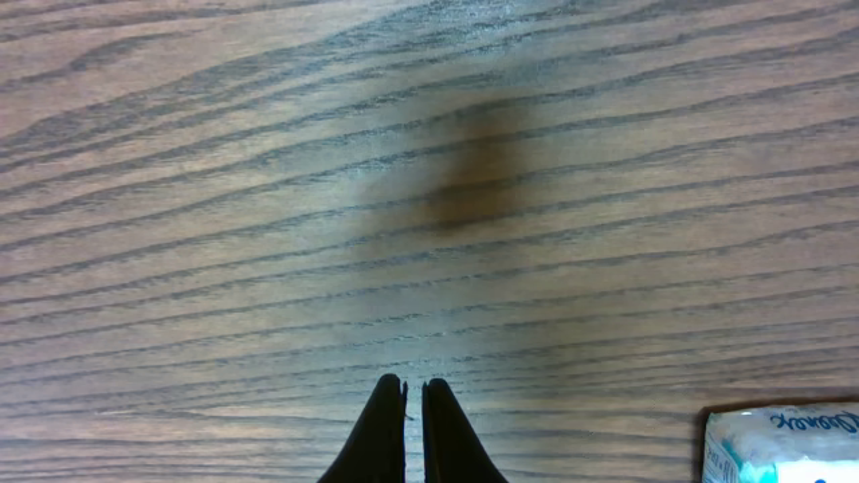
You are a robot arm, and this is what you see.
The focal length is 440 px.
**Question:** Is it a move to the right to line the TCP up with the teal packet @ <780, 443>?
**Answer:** Yes

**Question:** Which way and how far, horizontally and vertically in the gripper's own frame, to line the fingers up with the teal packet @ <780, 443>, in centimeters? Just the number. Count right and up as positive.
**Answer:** 9.9, -3.1

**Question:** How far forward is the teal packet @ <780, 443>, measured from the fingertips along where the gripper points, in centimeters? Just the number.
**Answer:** 1.5

